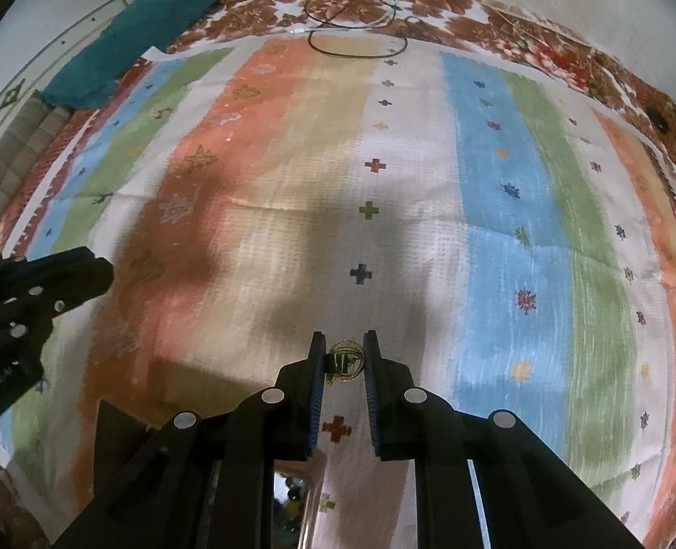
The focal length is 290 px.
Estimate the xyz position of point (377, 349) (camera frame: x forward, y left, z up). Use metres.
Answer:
(0.107, -0.015, -0.029)

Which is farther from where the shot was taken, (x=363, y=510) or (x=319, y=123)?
(x=319, y=123)

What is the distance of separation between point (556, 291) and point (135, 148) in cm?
51.8

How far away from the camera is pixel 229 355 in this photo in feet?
0.641

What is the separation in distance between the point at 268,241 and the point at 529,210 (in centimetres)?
24.7

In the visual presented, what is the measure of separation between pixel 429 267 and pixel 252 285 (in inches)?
5.41

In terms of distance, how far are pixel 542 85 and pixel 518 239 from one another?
0.420 metres

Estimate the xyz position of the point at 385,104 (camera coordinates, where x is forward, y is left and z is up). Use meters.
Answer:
(0.300, -0.055, 0.204)

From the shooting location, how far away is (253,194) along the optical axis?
0.828 ft

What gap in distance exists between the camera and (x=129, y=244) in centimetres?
23.2

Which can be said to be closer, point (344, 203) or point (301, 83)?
point (344, 203)

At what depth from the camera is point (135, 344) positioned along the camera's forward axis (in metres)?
0.191

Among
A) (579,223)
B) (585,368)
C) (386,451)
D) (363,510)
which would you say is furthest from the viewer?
(579,223)

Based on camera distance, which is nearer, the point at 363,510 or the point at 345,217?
the point at 363,510

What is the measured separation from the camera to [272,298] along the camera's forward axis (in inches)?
8.39

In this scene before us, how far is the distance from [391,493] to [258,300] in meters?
0.171

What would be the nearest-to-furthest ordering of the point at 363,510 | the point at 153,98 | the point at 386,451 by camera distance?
the point at 386,451 → the point at 363,510 → the point at 153,98

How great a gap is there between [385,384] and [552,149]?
15.12 inches

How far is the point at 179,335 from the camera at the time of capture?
199 mm

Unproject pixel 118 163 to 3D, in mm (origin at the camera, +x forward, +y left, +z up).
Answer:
(291, 307, 152)

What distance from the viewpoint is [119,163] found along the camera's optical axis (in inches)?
11.44

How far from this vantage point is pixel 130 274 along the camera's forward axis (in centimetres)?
21.9

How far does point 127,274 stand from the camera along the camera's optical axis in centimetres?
21.9
